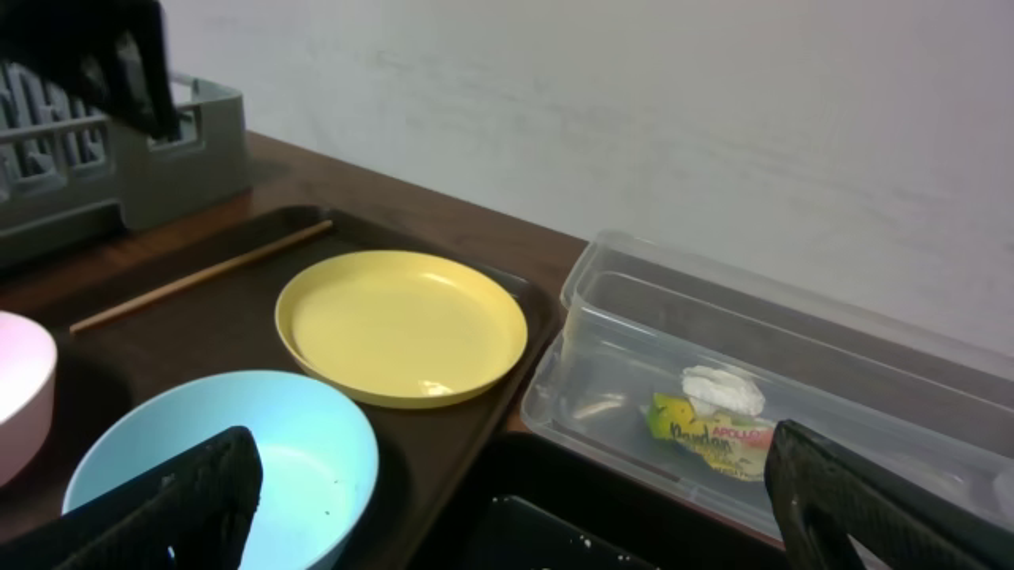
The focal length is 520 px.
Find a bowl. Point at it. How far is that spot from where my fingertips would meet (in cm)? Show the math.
Where the fingertips would meet: at (501, 471), depth ≈ 9.5 cm
Bowl: at (26, 341), depth ≈ 26.1 cm
Forward = object depth - fingertip depth = 26.1 - 9.5 = 16.6 cm
Right of the fingertips ≈ -24.4 cm
Down from the fingertips ≈ -0.5 cm
Straight-line distance = √(forward² + right² + down²) = √(16.6² + (-24.4)² + (-0.5)²) = 29.5 cm
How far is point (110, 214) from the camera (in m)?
0.42
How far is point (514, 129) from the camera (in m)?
0.59
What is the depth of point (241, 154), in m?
0.55
